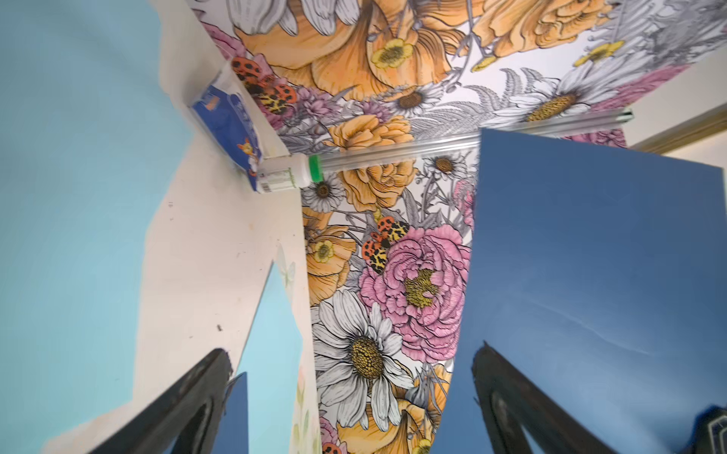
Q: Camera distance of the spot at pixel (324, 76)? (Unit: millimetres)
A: ~436mm
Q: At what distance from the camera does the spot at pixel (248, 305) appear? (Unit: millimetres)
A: ~334mm
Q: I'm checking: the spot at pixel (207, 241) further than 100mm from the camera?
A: yes
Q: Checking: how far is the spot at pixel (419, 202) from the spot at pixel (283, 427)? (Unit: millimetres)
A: ~570mm
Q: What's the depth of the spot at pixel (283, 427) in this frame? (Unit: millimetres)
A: ~392mm
